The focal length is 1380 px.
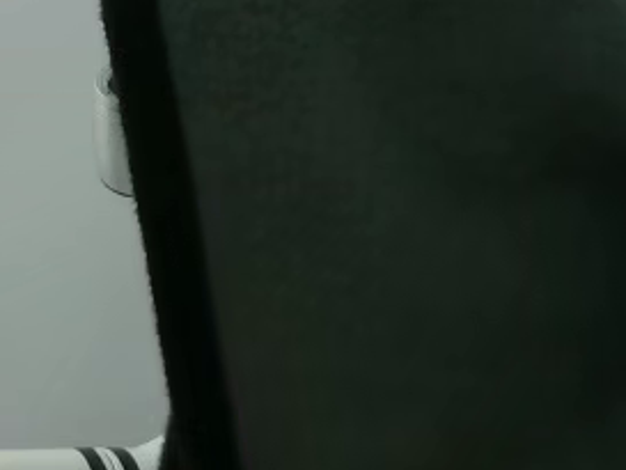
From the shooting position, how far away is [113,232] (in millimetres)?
730

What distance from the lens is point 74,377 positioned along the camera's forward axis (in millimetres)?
712

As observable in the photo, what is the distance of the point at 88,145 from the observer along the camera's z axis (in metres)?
0.737

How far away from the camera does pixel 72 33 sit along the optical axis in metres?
0.747

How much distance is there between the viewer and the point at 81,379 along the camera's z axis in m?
0.712
